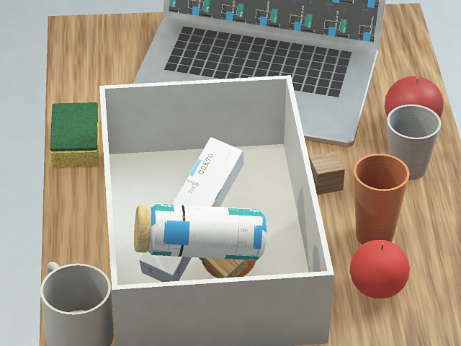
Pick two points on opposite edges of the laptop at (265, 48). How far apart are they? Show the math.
Actual size: about 34.2 cm
Opposite edges: (162, 20), (371, 77)
Size in pixels = sqrt((371 - 162)^2 + (77 - 20)^2) = 217 px
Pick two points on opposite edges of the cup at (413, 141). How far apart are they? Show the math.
Actual size: about 6.4 cm
Opposite edges: (388, 134), (433, 148)
Size in pixels = sqrt((433 - 388)^2 + (148 - 134)^2) = 47 px
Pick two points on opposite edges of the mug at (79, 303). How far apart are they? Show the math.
Actual size: about 8.2 cm
Opposite edges: (42, 303), (111, 303)
Size in pixels = 111 - 42 = 69 px
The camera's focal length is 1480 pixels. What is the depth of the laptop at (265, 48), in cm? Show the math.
Depth = focal length * actual size / size in pixels = 1480 * 34.2 / 217 = 233.3 cm
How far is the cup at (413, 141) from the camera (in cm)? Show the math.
Depth = focal length * actual size / size in pixels = 1480 * 6.4 / 47 = 201.5 cm
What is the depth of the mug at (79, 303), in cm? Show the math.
Depth = focal length * actual size / size in pixels = 1480 * 8.2 / 69 = 175.9 cm
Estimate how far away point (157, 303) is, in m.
1.73
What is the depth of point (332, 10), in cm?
223.1
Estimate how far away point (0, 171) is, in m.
3.32
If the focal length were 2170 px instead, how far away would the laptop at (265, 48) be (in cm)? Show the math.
Depth = focal length * actual size / size in pixels = 2170 * 34.2 / 217 = 342.0 cm
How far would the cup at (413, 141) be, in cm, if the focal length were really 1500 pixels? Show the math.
Depth = focal length * actual size / size in pixels = 1500 * 6.4 / 47 = 204.3 cm
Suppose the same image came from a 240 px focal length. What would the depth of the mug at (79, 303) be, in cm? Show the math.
Depth = focal length * actual size / size in pixels = 240 * 8.2 / 69 = 28.5 cm
